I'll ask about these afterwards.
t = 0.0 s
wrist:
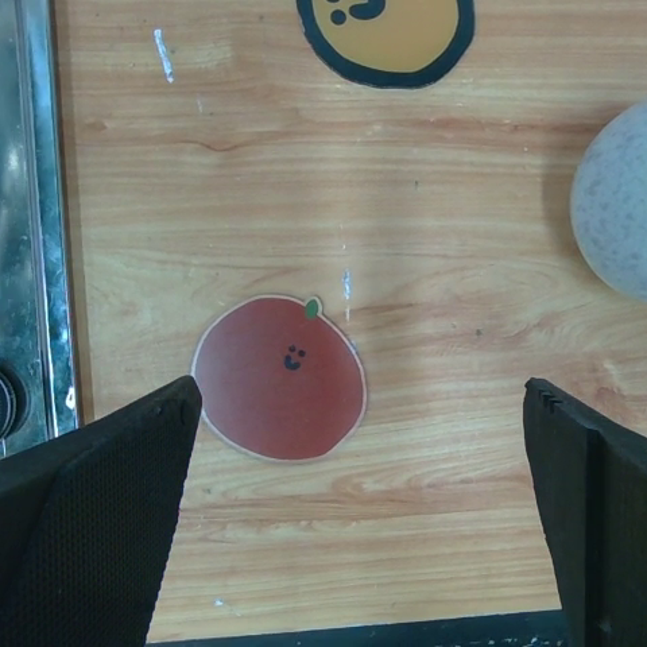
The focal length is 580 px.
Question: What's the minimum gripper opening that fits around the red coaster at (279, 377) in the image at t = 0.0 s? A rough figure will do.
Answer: Approximately 0.08 m.

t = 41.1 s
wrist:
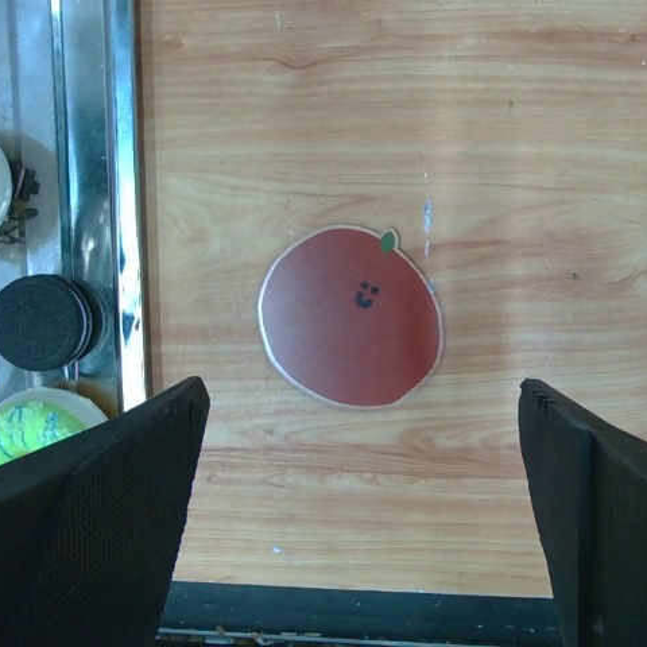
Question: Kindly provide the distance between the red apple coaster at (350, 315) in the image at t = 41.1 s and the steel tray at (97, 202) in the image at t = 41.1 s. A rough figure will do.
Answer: About 0.13 m, straight-line.

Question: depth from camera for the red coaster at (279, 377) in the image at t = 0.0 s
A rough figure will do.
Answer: Estimated at 0.29 m.

